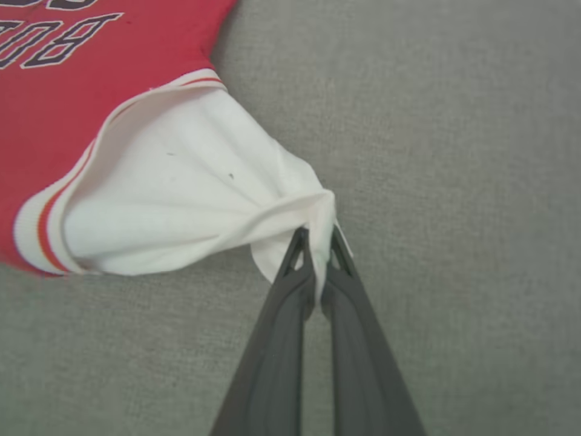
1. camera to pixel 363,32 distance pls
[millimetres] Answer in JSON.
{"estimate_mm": 224}
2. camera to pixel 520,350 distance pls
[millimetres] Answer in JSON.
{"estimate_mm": 152}
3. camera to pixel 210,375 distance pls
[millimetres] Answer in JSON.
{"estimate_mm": 151}
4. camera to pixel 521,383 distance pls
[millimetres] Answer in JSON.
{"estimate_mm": 147}
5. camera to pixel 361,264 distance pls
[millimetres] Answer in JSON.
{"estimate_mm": 162}
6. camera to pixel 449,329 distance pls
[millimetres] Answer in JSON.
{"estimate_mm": 156}
